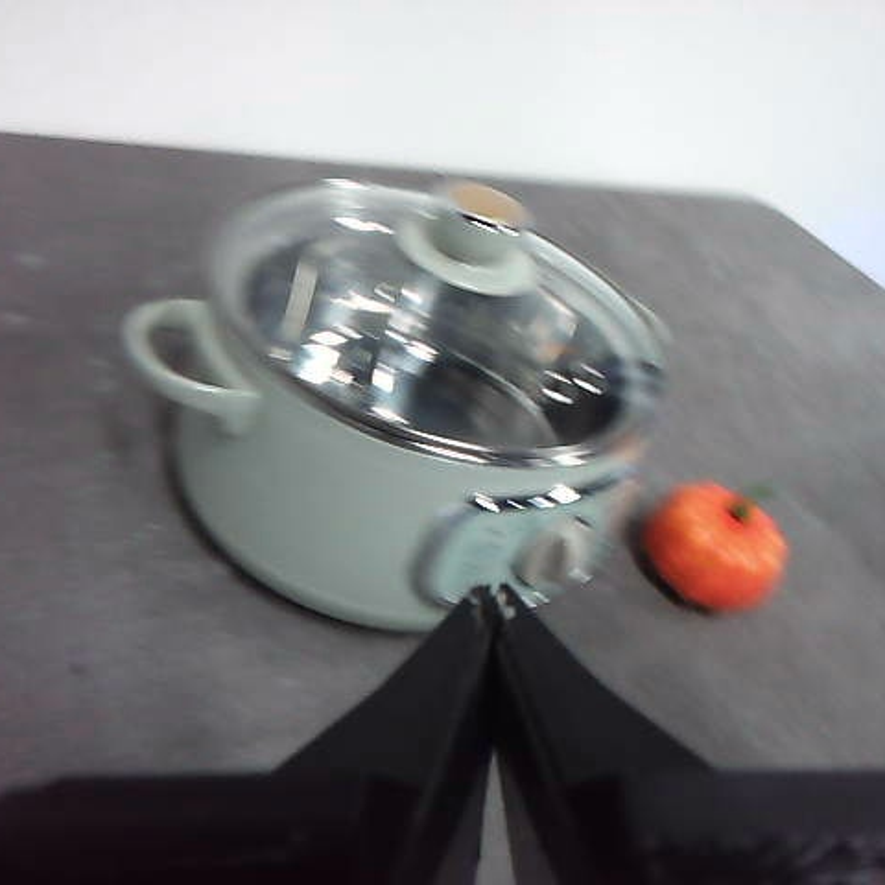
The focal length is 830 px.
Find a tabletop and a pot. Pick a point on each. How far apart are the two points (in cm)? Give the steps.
Tabletop: at (35, 611), depth ~ 39.0 cm
Pot: at (349, 498), depth ~ 35.9 cm
Gap across the image ~ 15.9 cm
Depth gap = 39.0 - 35.9 = 3.1 cm
Distance = sqrt(gap across the image**2 + depth gap**2) = sqrt(15.9**2 + 3.1**2) = 16.2 cm
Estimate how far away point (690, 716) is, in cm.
45.6
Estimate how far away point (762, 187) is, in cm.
124.7
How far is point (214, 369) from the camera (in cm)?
36.6
